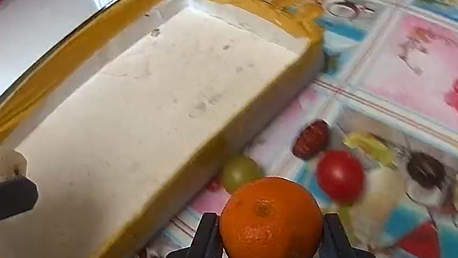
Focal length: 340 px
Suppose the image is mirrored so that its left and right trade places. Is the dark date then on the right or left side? left
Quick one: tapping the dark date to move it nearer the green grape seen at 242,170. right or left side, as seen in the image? right
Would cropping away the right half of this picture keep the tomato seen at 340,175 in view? no
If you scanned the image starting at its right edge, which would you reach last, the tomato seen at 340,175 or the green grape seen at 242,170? the green grape
